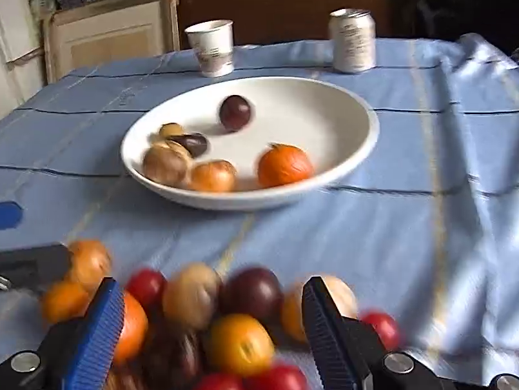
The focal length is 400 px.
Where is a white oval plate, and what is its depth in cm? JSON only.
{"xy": [314, 116], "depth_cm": 44.9}
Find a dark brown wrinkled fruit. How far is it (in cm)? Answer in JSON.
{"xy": [171, 355], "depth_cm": 20.9}
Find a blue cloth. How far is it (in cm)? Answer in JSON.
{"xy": [471, 227], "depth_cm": 25.7}
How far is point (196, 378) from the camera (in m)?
0.204
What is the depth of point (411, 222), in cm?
29.2
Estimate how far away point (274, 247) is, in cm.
30.1
